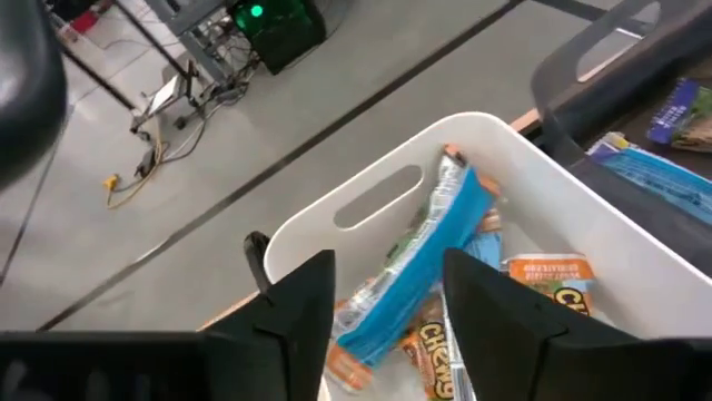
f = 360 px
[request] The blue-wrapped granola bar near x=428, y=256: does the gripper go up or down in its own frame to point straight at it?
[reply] down
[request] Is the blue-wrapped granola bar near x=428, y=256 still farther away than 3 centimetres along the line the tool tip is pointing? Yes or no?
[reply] Yes.
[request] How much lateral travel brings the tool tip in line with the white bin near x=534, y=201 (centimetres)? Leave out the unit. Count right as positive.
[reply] 7.7
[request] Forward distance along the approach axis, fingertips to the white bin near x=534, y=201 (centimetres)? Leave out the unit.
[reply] 7.3
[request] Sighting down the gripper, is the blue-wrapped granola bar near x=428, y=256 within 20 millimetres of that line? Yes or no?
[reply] No.
